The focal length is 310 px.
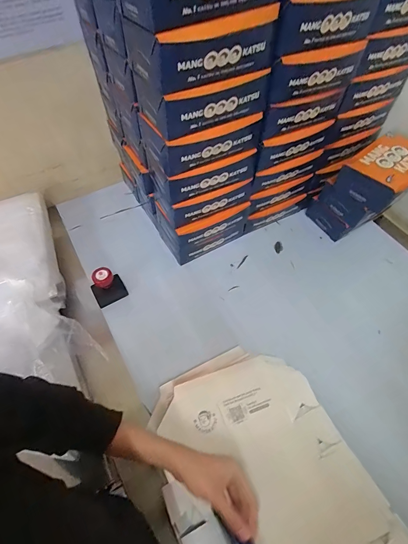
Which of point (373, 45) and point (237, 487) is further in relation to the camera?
point (373, 45)

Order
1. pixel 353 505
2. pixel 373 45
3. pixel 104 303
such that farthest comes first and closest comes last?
pixel 104 303, pixel 373 45, pixel 353 505

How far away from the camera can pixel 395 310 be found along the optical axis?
2.239 ft

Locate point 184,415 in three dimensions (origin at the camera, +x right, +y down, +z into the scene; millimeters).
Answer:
(-32, 234, 502)

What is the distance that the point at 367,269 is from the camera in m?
0.715

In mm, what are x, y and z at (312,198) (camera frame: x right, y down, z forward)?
(269, -183, 763)

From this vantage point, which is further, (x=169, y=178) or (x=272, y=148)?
(x=272, y=148)

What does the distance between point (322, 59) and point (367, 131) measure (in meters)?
0.287

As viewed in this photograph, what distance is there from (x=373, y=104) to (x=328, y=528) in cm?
73.6

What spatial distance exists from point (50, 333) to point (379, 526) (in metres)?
0.572

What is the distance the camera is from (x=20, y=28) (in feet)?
1.840

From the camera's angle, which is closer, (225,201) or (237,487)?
(237,487)

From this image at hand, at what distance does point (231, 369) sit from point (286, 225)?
1.311ft

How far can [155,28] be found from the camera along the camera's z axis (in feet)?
1.113

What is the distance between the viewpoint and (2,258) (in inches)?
24.40

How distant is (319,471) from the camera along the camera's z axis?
478 millimetres

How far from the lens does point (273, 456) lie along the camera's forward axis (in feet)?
1.644

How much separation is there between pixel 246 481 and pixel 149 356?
329mm

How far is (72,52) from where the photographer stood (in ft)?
2.030

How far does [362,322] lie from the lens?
70.5 centimetres

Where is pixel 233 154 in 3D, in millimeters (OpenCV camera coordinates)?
(50, -201, 529)

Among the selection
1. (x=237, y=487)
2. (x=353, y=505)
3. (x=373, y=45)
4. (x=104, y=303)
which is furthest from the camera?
(x=104, y=303)

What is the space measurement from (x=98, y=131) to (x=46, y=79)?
0.152 m
